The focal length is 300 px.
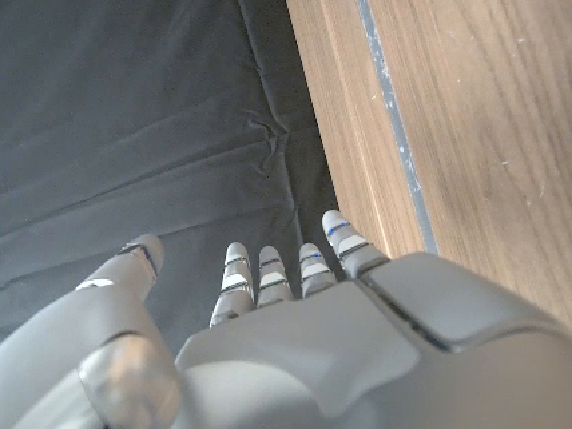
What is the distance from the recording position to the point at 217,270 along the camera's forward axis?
496mm

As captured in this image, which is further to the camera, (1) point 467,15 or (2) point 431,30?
(2) point 431,30

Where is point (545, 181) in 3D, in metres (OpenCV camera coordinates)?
(0.115, -0.013, 0.162)

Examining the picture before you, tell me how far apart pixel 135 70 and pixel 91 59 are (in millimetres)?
103

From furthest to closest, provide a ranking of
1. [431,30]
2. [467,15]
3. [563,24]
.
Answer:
[431,30], [467,15], [563,24]

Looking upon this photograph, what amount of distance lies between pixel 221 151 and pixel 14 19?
55.5cm

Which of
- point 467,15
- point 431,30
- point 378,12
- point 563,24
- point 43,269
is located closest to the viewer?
point 563,24

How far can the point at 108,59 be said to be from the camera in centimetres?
55.4

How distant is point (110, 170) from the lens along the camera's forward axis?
0.513 m

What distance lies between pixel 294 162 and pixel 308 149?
32mm

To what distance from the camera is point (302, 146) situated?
54.0cm

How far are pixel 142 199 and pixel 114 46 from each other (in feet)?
0.992

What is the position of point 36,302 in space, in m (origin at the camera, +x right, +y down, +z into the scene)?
(-0.458, 0.149, 0.466)

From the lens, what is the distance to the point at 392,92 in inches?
10.92

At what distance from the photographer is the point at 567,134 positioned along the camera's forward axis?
148 millimetres

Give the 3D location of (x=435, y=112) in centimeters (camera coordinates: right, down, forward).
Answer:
(9.8, -6.3, 23.0)

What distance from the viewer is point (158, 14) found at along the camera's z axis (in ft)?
1.877

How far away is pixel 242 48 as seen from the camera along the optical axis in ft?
1.837

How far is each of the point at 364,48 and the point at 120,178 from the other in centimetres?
43.5

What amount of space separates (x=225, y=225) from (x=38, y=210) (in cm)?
36.9

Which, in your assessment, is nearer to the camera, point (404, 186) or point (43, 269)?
point (404, 186)

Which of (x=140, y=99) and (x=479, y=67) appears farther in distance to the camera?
(x=140, y=99)

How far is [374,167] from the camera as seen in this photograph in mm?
350
